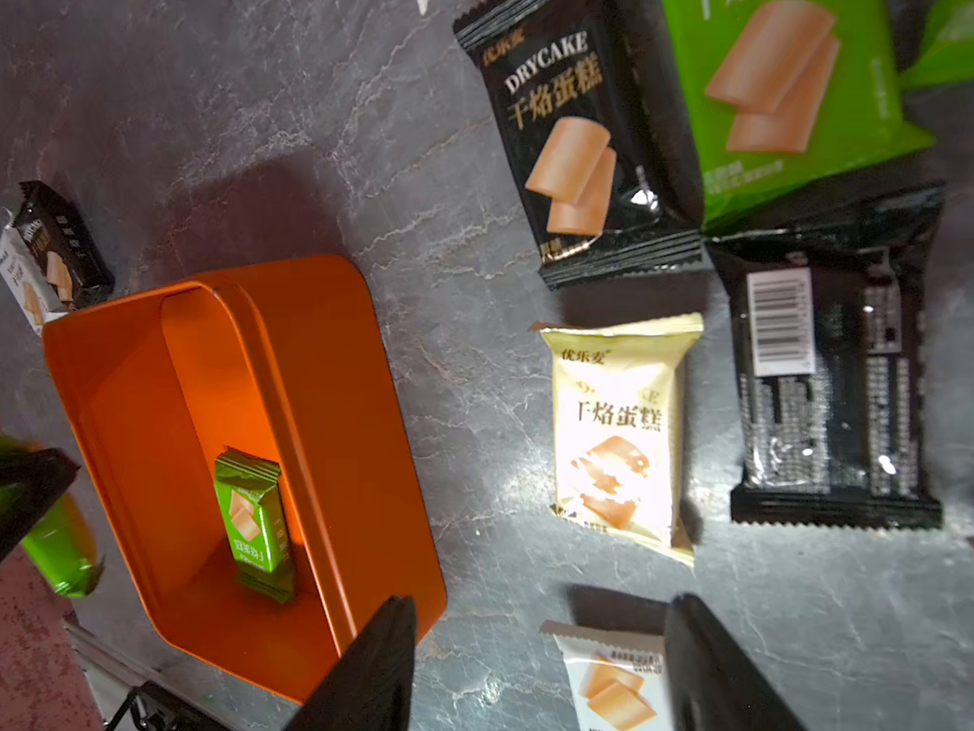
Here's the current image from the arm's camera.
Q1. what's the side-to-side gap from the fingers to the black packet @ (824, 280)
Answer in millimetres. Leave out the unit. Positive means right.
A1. 73

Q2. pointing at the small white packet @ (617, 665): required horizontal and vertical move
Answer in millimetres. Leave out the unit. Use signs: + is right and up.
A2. (31, -98)

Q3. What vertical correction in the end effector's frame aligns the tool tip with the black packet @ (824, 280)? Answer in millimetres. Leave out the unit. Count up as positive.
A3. 48

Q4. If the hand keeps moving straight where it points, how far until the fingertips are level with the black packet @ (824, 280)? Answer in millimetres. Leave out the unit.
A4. 57

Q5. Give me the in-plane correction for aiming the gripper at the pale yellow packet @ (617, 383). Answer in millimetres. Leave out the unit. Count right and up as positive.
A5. (26, 9)

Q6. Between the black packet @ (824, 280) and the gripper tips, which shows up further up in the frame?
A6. the black packet @ (824, 280)

